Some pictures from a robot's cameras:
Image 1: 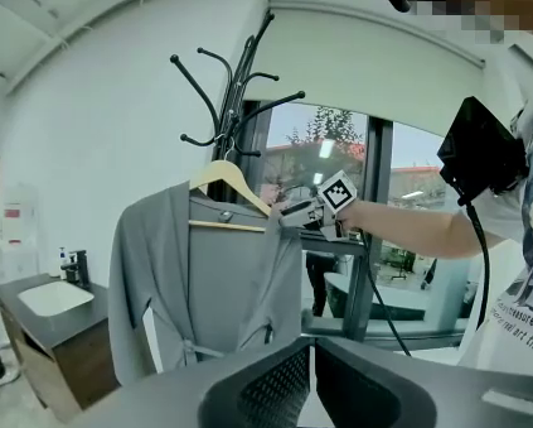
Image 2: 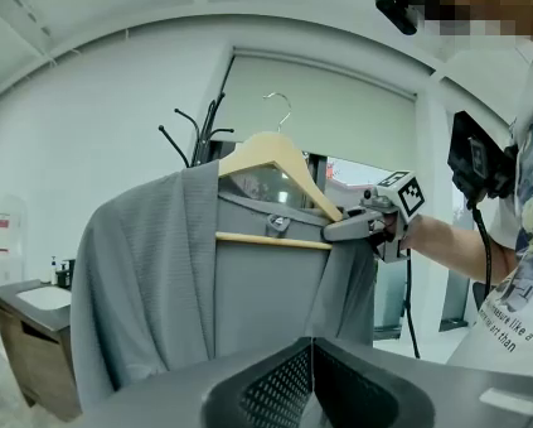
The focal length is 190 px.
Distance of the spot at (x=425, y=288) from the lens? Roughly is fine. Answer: Around 89 centimetres.
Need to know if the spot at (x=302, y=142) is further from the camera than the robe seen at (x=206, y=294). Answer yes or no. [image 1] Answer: Yes.
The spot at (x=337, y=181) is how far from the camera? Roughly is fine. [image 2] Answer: Around 127 centimetres.
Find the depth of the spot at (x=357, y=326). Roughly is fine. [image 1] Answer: Around 82 centimetres.
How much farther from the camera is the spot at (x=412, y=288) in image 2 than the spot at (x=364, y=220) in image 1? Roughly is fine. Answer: 56 centimetres.
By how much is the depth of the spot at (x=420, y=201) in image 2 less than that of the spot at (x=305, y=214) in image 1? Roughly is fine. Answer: 20 centimetres.
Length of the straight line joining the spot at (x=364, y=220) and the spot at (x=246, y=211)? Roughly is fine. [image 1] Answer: Around 30 centimetres.
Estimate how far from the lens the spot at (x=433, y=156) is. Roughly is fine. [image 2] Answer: Around 100 centimetres.
